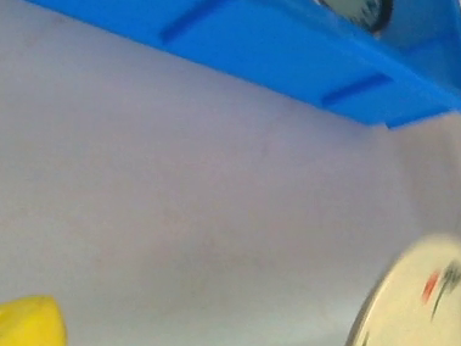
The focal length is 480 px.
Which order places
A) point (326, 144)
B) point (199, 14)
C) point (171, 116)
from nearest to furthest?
1. point (199, 14)
2. point (171, 116)
3. point (326, 144)

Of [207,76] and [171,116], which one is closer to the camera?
[171,116]

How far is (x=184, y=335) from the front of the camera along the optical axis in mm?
263

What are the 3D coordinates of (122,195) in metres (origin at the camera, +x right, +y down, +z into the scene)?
(-0.056, 0.011, 0.258)

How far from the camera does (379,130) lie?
0.45 metres

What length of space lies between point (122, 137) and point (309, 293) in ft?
0.55

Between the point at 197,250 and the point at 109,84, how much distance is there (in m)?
0.11

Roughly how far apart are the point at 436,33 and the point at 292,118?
0.17 m

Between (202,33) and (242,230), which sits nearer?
(202,33)

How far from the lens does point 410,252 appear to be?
0.577ft

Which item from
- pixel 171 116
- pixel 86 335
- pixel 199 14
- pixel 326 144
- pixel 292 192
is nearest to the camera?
pixel 86 335

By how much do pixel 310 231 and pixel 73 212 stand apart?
175 millimetres

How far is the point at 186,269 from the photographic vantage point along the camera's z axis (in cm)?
27.3

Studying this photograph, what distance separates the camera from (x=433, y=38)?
40.9cm

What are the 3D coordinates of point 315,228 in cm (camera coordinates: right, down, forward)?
(6.3, 4.1, 35.3)

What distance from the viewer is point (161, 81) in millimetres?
292

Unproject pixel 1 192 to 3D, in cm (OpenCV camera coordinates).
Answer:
(-10.0, 0.8, 21.9)

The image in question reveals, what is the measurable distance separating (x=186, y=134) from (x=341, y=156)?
0.16 m

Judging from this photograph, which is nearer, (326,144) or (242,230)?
(242,230)

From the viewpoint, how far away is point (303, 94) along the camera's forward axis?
363mm

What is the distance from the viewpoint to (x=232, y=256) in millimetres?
296

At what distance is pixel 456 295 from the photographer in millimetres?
205

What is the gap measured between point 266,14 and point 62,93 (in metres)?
0.11
